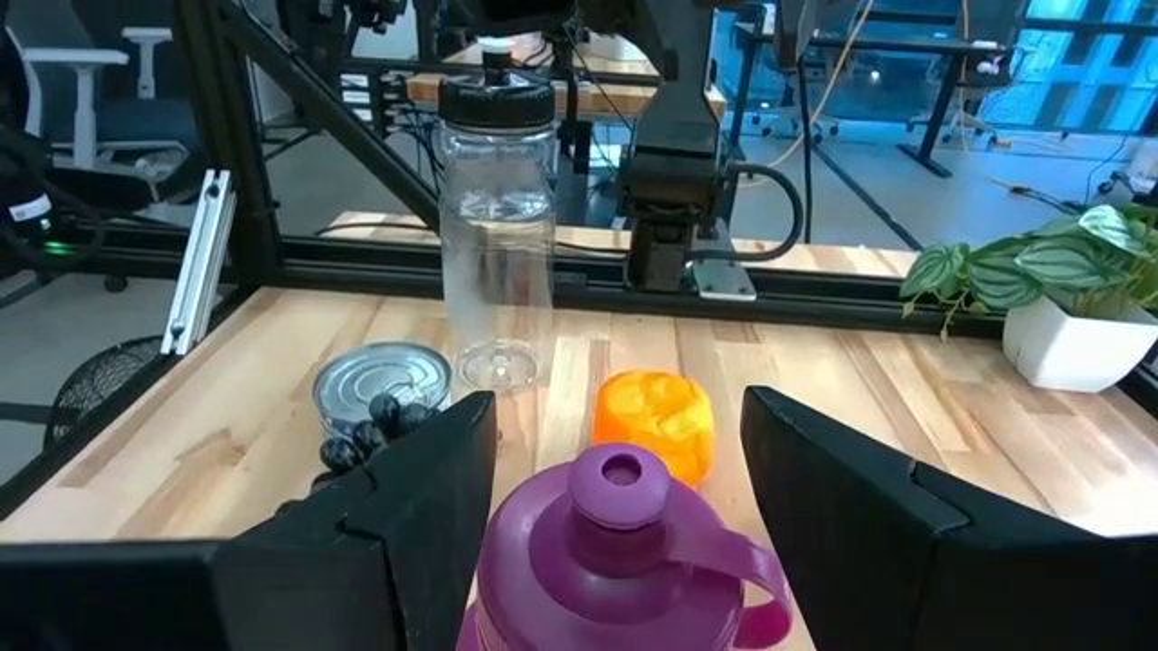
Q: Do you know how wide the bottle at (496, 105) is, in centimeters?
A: 7.2 centimeters
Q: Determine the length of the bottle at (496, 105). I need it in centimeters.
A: 21.8 centimeters
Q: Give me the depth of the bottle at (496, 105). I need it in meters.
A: 0.319 meters
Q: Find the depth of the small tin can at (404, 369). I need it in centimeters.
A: 38.4 centimeters
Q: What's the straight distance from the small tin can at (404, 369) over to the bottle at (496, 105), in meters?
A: 0.176 meters
